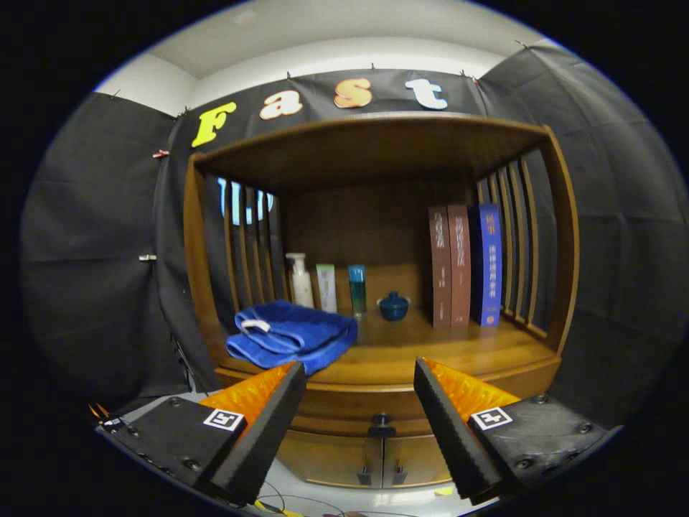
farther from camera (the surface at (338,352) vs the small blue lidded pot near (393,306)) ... The small blue lidded pot near (393,306)
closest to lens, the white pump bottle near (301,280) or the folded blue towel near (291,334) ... The folded blue towel
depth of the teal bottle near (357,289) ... 52.3 cm
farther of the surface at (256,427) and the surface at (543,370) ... The surface at (543,370)
